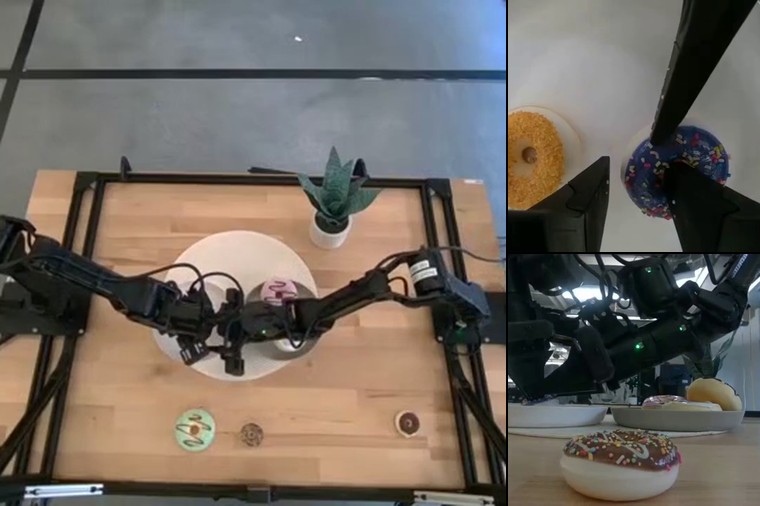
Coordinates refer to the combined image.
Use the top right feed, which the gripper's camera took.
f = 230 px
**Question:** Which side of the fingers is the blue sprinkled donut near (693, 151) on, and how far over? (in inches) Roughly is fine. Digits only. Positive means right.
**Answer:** 1

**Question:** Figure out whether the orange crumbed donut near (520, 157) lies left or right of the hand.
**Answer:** left

